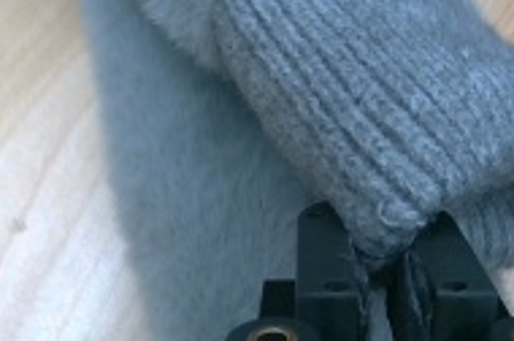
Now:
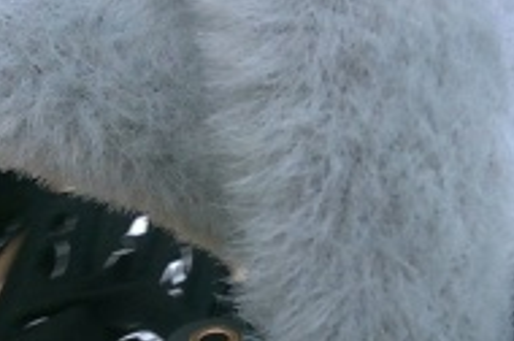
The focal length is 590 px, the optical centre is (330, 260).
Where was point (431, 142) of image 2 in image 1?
moved
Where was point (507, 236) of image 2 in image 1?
moved
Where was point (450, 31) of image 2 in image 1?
out of view
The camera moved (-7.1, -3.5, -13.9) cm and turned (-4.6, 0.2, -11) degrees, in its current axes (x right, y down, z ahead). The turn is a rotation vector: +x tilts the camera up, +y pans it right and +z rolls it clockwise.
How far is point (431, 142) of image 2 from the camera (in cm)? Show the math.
Match in image 1: it moved, so can't triangulate
Depth: about 7.9 cm
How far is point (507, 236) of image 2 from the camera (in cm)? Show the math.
Match in image 1: it moved, so can't triangulate
Depth: about 8.3 cm
